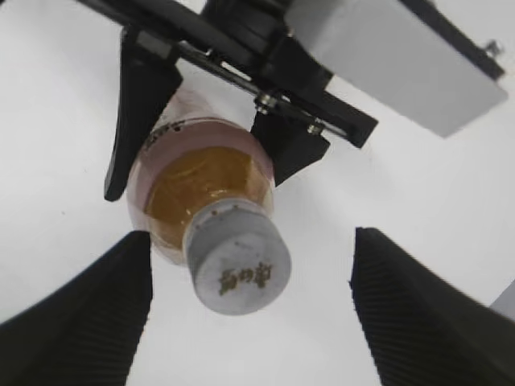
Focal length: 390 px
L/R of the bottle @ (201, 184) w.r.t. gripper: Left.
Up/down (gripper camera) from the gripper's centerline to the cap @ (236, 253): Up.
